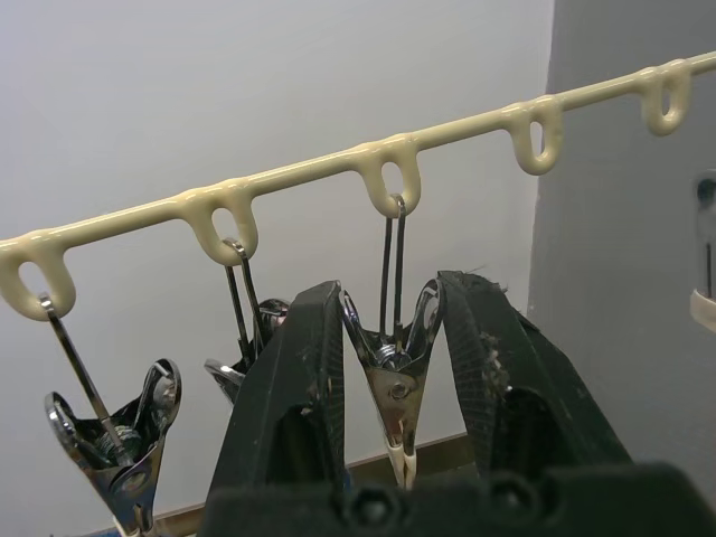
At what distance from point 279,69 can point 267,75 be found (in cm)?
1.6

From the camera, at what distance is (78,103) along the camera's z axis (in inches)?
21.21

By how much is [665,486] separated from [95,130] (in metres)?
0.656

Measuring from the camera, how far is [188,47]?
21.26 inches

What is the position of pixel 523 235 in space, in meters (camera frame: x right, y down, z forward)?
(0.275, -0.054, 0.745)

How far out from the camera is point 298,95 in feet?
1.934

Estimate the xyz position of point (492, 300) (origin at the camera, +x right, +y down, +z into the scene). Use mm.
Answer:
(25, 6, 83)

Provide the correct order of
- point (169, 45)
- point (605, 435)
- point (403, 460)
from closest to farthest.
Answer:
point (605, 435)
point (403, 460)
point (169, 45)

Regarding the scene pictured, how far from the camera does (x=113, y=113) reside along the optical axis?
1.801 ft

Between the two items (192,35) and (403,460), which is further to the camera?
(192,35)

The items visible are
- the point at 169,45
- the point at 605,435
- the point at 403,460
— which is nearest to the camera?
the point at 605,435

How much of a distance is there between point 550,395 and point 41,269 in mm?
131

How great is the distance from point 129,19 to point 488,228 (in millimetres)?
577

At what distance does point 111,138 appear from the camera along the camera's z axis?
0.558 metres

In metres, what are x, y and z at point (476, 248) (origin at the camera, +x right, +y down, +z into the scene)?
(0.191, -0.031, 0.731)

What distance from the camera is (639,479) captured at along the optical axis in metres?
0.050

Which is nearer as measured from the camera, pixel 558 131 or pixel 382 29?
pixel 558 131

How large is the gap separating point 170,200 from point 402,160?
67 millimetres

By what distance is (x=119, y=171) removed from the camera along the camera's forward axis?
0.574 meters

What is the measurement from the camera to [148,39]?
528 mm

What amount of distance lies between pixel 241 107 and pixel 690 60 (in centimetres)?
52.6

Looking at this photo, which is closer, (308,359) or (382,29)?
(308,359)

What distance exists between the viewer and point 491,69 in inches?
25.05
